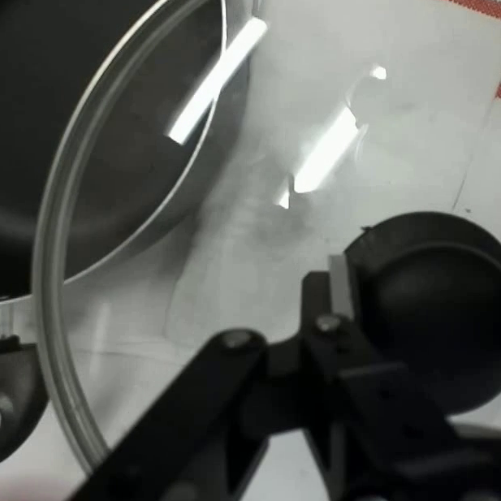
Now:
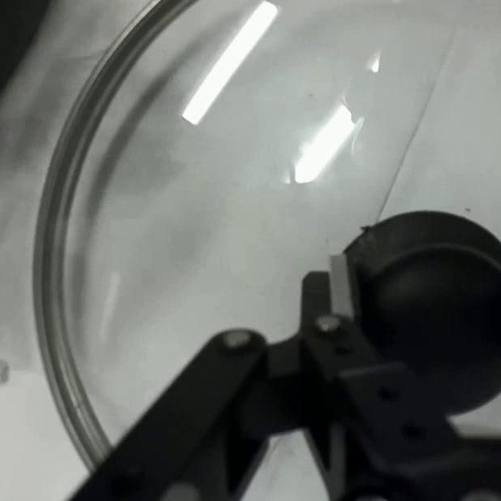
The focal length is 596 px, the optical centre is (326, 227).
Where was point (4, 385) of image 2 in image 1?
hidden
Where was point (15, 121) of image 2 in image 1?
[210, 205]
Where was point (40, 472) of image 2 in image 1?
hidden
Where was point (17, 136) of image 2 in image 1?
[212, 214]
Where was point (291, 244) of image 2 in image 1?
hidden
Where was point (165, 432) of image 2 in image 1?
on the gripper
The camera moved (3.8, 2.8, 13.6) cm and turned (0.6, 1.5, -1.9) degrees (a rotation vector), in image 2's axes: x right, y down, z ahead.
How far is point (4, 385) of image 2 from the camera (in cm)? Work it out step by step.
Match in image 1: hidden, so can't triangulate
Estimated depth ≈ 23.1 cm
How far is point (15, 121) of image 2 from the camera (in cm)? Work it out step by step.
Match in image 1: (210, 205)
Lens distortion: small
Without the rotation = (210, 205) rotated by (-0.6, -1.5, 1.9) degrees = (194, 207)
Shift in x = 194 − 15 = 179 px
Pixels from centre = 194 − 326 = -132 px
Depth = (focal length × move right − pixels from centre × move ahead) ÷ shift = (596 × 3.8 − (-132) × 13.6) ÷ 179 = (2264.8 − (-1795.2)) ÷ 179 = 4060 ÷ 179 = 22.7 cm
